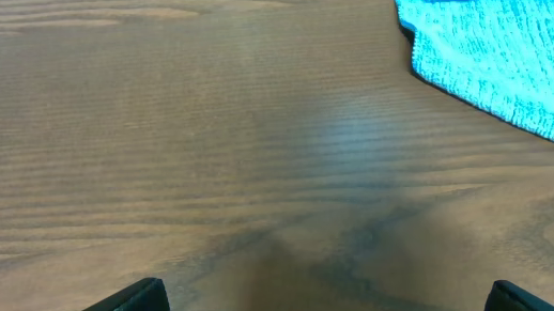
Q: For alignment with the cloth near (542,51), what lateral step should the arm take?
A: 0.165 metres right
Q: Along the gripper's pointing direction, how far is the fingertip plane from the cloth near (542,51)?
A: ~0.203 metres
Q: in gripper-cam coordinates, is the cloth near (542,51) an up move or a down move?
A: up
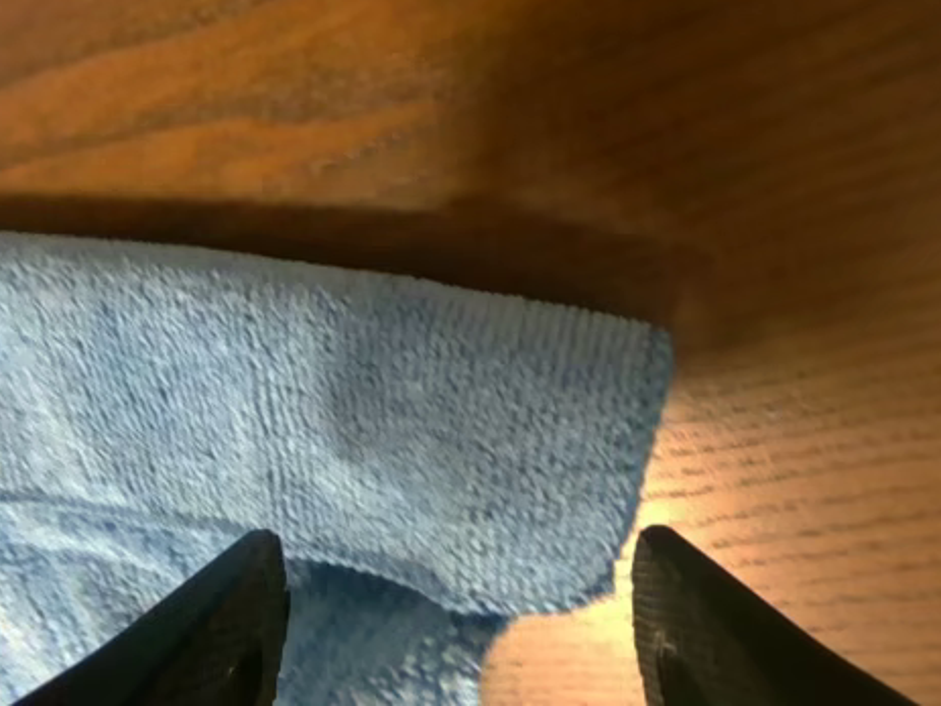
Q: For alignment with the cloth near (98,403), what lateral step should the arm take?
A: 0.068 metres left
Q: Along the gripper's pointing direction, how far is the fingertip plane from the cloth near (98,403)?
A: ~0.037 metres
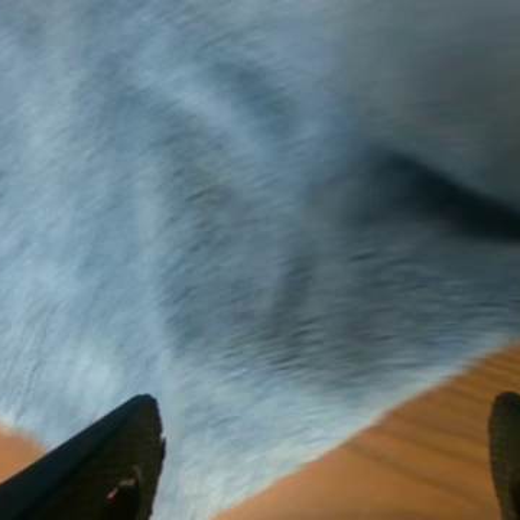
Q: For alignment with the cloth near (234,207), what lateral step should the arm take?
A: 0.027 metres left
Q: Along the gripper's pointing direction, how far is the fingertip plane from the cloth near (234,207)?
A: ~0.069 metres
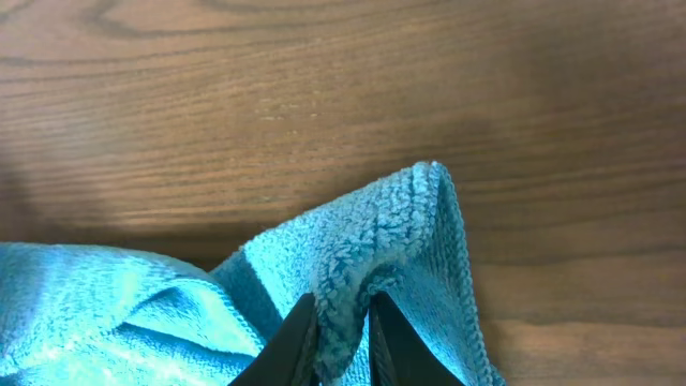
Q: For alignment with the cloth near (120,316), what lateral step should the arm take?
A: 0.098 metres left
Q: Along the gripper's pointing direction, how far is the fingertip plane from the cloth near (120,316)?
A: ~0.044 metres
